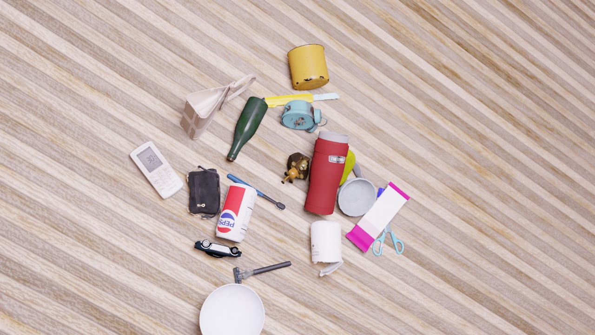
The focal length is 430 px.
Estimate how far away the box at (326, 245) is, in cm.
107.0
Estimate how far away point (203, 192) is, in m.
0.988
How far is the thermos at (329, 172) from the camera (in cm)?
107.6
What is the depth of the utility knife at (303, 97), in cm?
115.3
